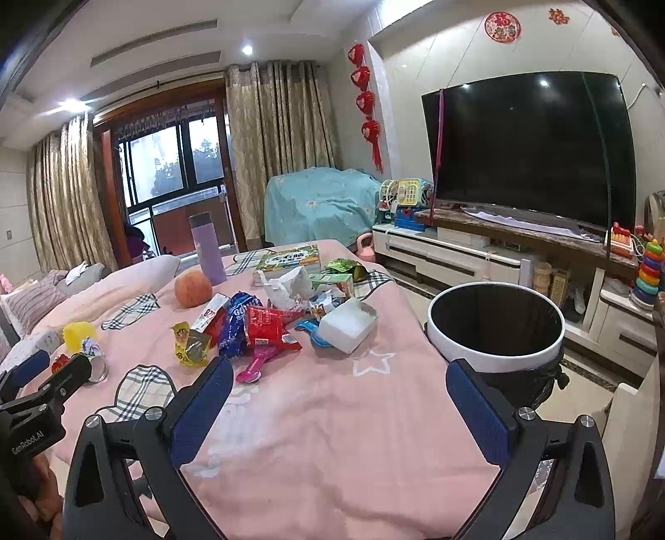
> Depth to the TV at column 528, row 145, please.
approximately 0.797 m
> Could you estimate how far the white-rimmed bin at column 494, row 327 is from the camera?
approximately 0.375 m
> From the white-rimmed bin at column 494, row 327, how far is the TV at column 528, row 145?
approximately 1.027 m
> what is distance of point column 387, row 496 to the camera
approximately 0.142 m
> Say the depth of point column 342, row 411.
approximately 0.231 m
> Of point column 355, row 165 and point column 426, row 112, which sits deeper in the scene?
point column 355, row 165
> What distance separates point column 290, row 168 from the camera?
approximately 2.453 m
